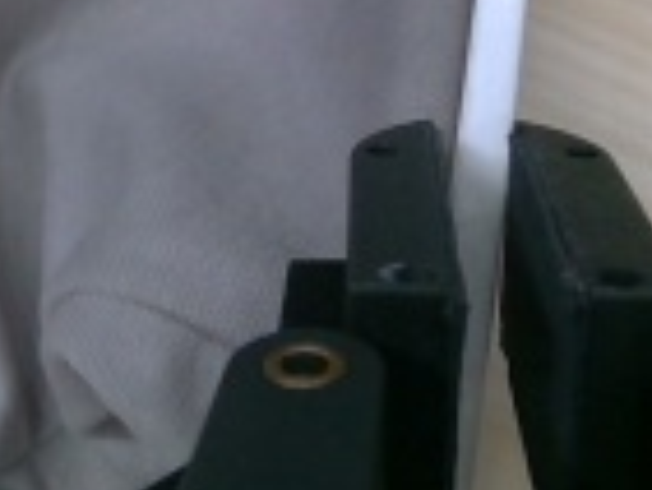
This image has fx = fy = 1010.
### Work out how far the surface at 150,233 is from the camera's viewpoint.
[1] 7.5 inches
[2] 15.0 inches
1

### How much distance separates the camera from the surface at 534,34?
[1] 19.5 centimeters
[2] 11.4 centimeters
1

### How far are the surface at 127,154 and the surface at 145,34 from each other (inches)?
1.0 inches

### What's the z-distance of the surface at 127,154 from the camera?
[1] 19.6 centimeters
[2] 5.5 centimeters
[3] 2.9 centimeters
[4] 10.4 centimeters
1

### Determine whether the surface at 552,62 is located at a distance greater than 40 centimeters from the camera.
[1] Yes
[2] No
2

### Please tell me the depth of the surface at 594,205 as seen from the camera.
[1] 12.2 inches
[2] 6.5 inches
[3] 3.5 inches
3

